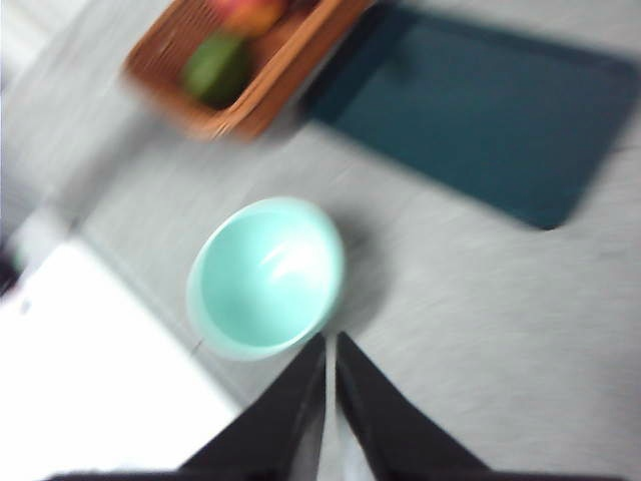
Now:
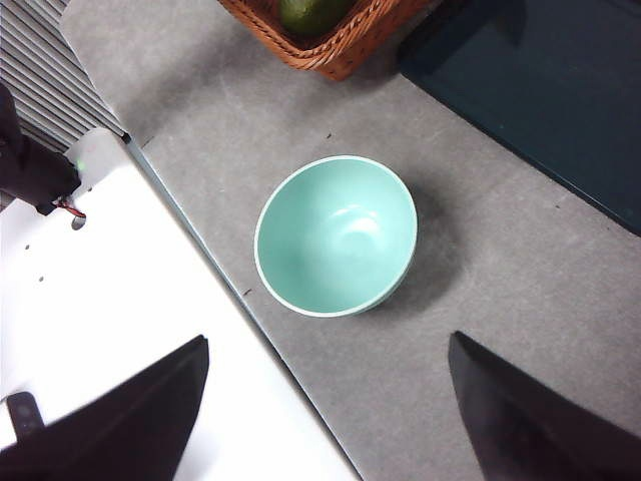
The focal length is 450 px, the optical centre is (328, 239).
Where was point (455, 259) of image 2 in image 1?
[382, 279]
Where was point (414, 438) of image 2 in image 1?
hidden
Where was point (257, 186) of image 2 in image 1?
[194, 244]
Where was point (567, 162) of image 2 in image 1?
[462, 177]
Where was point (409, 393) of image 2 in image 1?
hidden
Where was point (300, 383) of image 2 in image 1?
hidden
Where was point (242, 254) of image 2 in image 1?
[187, 311]
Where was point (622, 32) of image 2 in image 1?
[490, 58]
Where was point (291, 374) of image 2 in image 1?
hidden
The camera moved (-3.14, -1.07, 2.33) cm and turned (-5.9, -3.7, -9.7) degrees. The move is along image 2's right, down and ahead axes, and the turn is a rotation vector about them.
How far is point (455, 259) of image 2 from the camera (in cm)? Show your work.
In image 1: (382, 279)
Lens distortion: small
With the camera's turn undone = (382, 279) rotated by (5.9, 3.7, 9.7) degrees = (408, 244)
Disparity in x = 408 - 455 = -47 px
Pixels from centre = 408 - 328 = 80 px
Depth = (focal length * move right - pixels from centre * move ahead) / disparity = (450 * (-3.14) - 80 * 2.33) / (-47) = (-1413 - 186.4) / (-47) = -1599.4 / (-47) = 34.0 cm
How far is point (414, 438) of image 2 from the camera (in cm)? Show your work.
In image 1: hidden, so can't triangulate
Estimated depth: about 30.4 cm
